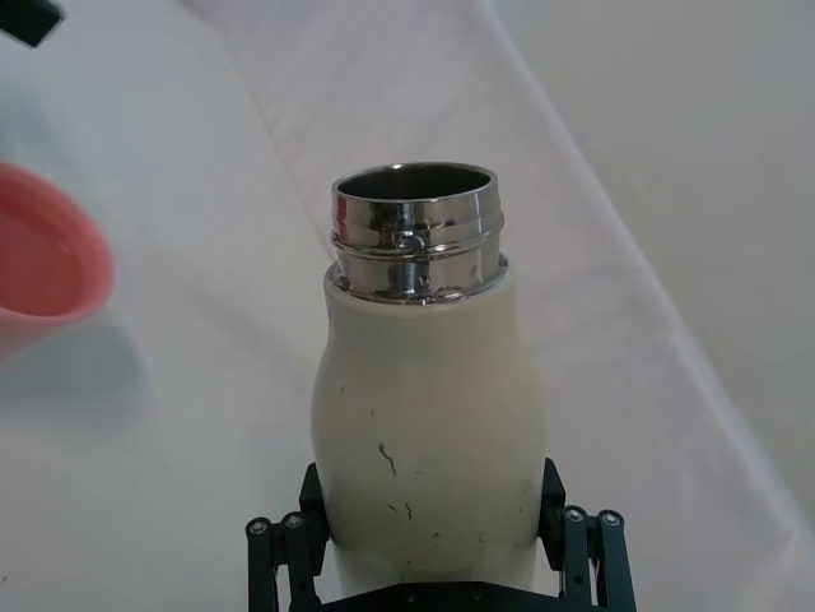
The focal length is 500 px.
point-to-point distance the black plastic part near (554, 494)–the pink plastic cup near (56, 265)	207 mm
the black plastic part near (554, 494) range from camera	137 mm
